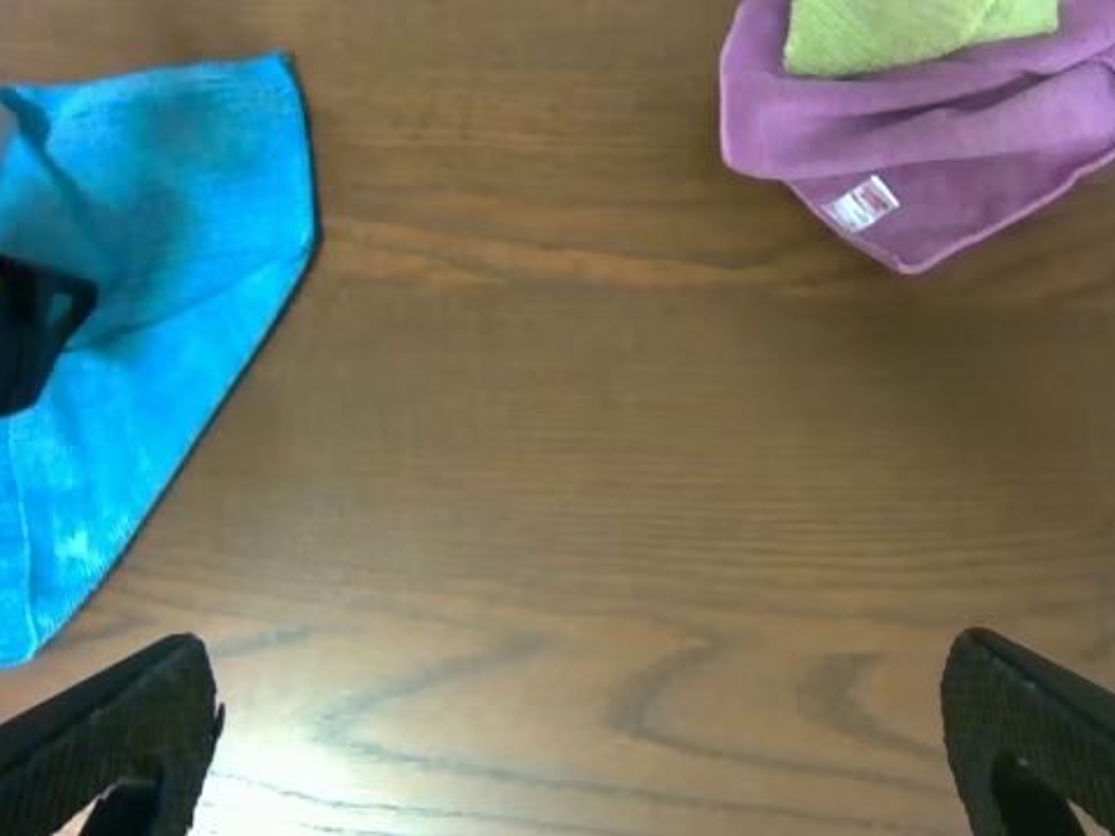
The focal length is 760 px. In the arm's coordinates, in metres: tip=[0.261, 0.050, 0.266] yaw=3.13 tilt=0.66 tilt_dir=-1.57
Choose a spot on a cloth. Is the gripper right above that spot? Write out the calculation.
Cloth: at (979, 128)
Going straight down, the gripper lands at: (574, 618)
Error right in the image ≈ 0.201 m
Error up in the image ≈ 0.239 m
Image right, in the arm's axes = (cos(yaw), sin(yaw)) = (cos(3.13), sin(3.13)) = (-1.000, 0.012)
Image up, in the arm's axes = (-sin(yaw), cos(yaw)) = (-0.012, -1.000)
Move = error right · image right + error up · image up = 0.201 · (-1.000, 0.012) + 0.239 · (-0.012, -1.000) = (-0.204, -0.237) m
Goal = tip + move = (0.261, 0.050) + (-0.204, -0.237) = (0.057, -0.187) m
Distance to move = √((-0.204)² + (-0.237)²) = 0.313 m
Lined up (within 0.02 m)? 0.313 ≥ 0.02, so no
